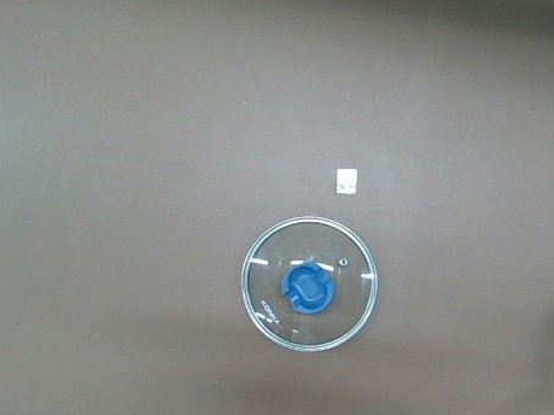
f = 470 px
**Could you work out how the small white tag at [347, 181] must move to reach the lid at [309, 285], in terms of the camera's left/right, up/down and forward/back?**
left 4.5 cm, down 12.9 cm, back 4.0 cm

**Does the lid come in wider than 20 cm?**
no

